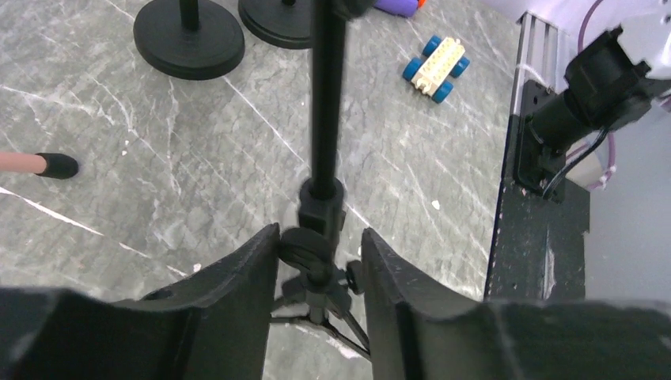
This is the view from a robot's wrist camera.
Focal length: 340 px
How should I move, left or right, to get my gripper in line with the stand @ (187, 32)?
It's left for the stand @ (187, 32).
Distance from the jaw tips to the stand @ (187, 32) along the approach axis, in centimeters?
Something like 26.6 cm.
